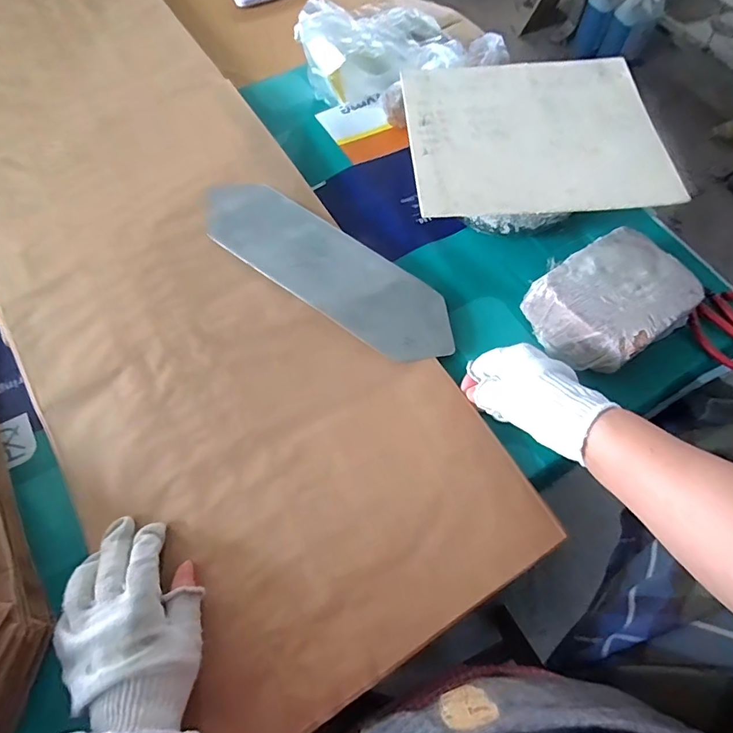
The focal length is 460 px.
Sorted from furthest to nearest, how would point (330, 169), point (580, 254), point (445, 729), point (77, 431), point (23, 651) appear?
point (330, 169) > point (580, 254) > point (77, 431) > point (23, 651) > point (445, 729)

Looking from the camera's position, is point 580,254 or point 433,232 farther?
point 433,232

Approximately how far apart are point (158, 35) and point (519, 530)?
0.884 m

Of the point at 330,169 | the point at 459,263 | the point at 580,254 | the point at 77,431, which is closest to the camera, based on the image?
the point at 77,431

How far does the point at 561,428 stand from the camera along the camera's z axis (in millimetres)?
372

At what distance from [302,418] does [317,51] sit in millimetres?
501

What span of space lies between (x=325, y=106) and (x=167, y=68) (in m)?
0.248

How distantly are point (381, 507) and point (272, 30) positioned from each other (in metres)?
0.771

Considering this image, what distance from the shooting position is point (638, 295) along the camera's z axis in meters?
0.460

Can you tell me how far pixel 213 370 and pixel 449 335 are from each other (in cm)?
24.7

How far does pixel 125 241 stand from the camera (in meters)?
0.522

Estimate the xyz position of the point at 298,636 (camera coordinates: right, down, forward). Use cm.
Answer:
(-5.5, 21.8, 37.1)

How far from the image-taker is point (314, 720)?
35.0cm

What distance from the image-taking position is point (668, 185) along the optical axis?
0.477 metres

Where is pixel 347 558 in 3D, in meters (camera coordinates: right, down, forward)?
(-0.016, 0.166, 0.397)

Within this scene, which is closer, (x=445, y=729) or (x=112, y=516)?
(x=445, y=729)

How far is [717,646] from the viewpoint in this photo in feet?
1.168

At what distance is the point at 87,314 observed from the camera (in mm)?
478

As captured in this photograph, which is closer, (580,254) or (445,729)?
(445,729)

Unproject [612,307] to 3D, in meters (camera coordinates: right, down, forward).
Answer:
(0.239, -0.057, 0.448)

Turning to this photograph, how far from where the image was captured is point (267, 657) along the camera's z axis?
0.363 meters

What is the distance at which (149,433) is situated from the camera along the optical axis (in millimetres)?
437

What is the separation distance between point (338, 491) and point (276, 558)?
77mm
